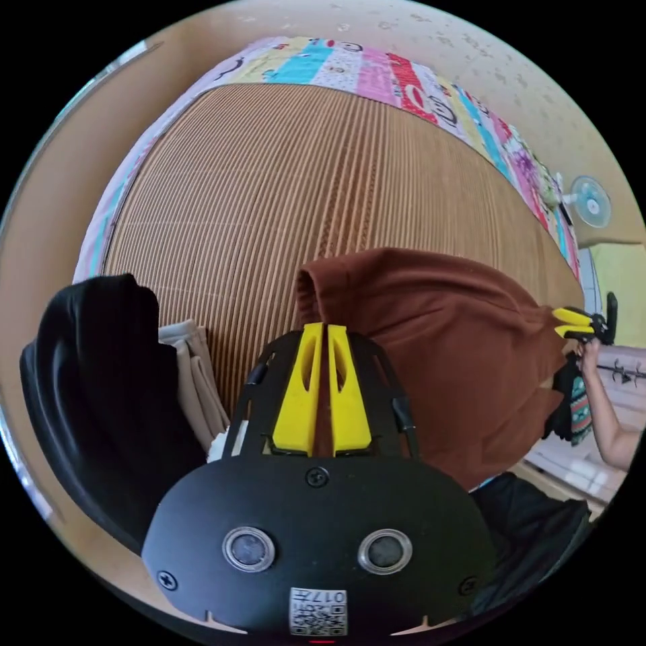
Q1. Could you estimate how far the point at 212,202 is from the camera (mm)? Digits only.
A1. 165

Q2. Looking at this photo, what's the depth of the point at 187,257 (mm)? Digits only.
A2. 168

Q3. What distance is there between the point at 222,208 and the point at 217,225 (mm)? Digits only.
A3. 22

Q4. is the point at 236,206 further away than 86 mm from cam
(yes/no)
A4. Yes.

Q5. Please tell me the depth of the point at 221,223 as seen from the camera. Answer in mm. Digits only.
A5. 170

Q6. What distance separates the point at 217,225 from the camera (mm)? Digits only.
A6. 170

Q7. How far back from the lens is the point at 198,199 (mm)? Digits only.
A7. 161

